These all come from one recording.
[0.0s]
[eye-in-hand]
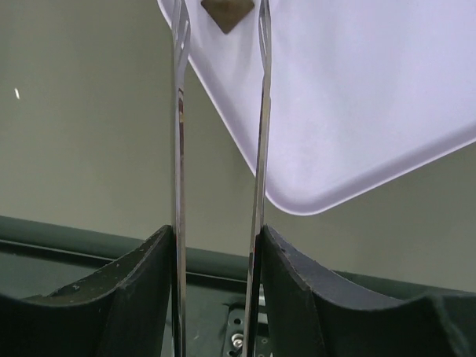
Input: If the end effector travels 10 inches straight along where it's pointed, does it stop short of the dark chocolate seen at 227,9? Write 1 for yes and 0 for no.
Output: 0
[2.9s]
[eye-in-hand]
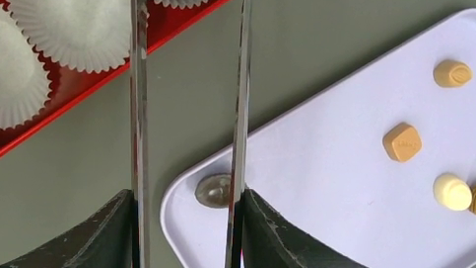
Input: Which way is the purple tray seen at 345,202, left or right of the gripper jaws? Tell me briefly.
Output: Measured against the claw, the purple tray seen at 345,202 lies right.
